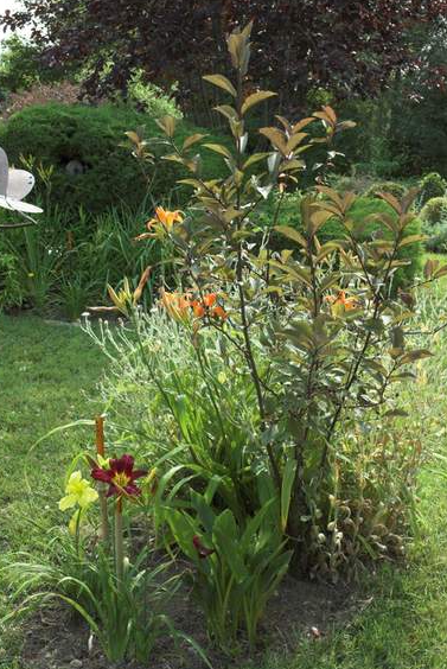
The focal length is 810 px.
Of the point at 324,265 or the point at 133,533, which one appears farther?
the point at 324,265

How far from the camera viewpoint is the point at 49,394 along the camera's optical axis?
165 inches

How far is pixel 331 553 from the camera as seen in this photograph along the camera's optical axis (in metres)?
2.51

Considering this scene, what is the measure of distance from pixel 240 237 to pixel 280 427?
1.92 ft

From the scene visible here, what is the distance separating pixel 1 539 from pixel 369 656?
136 cm

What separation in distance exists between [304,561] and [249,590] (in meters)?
0.35

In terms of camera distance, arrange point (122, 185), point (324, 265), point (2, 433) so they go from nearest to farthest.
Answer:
1. point (2, 433)
2. point (324, 265)
3. point (122, 185)

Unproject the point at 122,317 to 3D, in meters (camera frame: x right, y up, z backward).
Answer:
(-0.71, 0.12, -5.73)

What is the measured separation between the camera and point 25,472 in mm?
3071

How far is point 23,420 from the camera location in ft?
12.7

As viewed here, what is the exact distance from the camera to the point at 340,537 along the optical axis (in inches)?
95.9

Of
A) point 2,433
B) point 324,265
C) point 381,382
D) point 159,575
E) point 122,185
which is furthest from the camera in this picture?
point 122,185

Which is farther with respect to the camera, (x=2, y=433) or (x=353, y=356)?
(x=2, y=433)

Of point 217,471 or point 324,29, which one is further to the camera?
point 324,29

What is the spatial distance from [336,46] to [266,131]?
209 inches

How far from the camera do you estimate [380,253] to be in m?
2.15

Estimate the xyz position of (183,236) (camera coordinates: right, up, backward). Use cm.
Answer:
(-11, 26, -218)

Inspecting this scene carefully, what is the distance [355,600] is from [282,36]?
220 inches

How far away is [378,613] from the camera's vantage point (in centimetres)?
242

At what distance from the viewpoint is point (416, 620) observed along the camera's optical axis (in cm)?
241

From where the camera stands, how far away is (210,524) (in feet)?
7.46

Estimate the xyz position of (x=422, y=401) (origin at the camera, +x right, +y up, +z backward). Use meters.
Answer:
(0.66, -0.22, -2.71)

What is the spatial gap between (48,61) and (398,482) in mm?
6487
